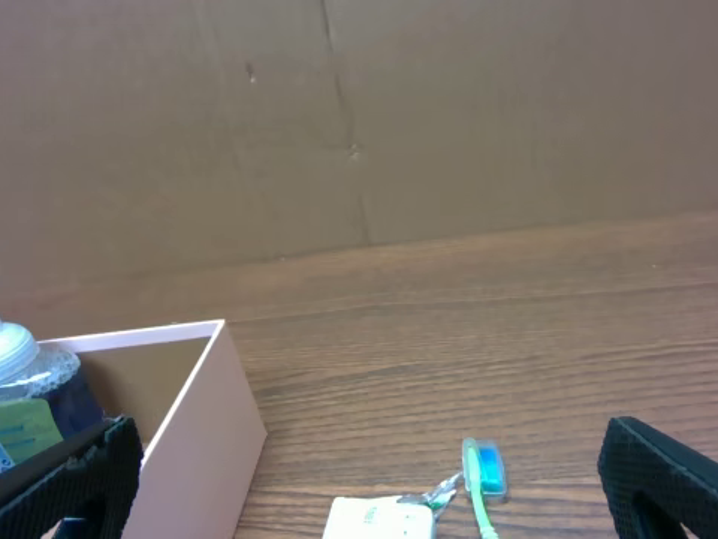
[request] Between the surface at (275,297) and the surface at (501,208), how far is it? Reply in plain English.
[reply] The distance is about 29.5 centimetres.
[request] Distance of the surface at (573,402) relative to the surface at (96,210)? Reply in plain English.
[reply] About 63.8 centimetres, straight-line.
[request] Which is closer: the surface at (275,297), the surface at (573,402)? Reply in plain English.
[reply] The surface at (573,402) is closer to the camera.
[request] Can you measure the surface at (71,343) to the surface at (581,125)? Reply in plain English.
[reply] Close to 54.0 centimetres.
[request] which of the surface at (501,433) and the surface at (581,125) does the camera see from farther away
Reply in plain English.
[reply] It's the surface at (581,125).
